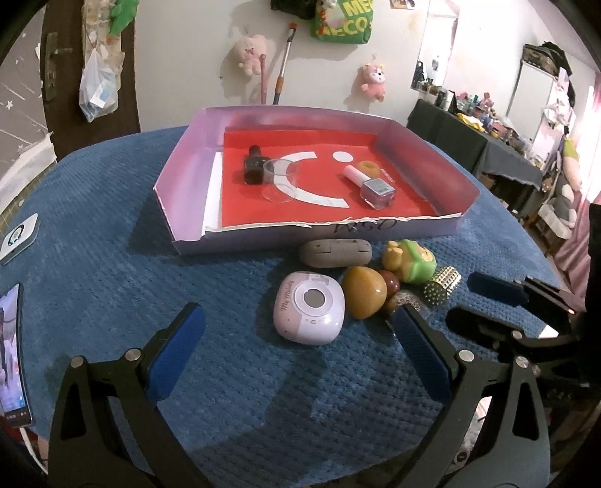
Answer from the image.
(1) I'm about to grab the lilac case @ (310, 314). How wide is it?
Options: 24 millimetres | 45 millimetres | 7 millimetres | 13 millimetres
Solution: 45 millimetres
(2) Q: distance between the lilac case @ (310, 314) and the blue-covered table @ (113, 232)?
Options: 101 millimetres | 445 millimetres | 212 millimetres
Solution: 212 millimetres
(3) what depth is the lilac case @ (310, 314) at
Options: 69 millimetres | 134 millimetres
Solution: 134 millimetres
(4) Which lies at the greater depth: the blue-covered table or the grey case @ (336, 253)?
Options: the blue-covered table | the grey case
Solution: the blue-covered table
